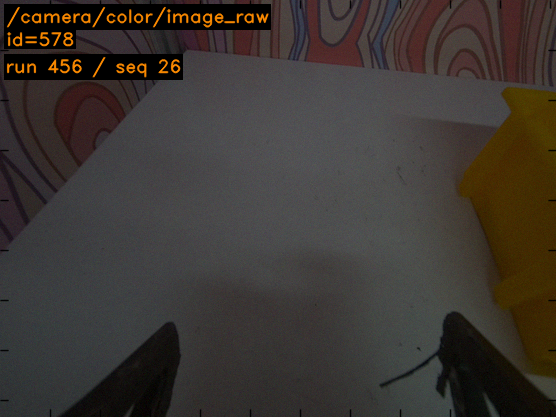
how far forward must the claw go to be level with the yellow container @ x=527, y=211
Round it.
7 cm
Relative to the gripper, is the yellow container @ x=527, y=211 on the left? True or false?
False
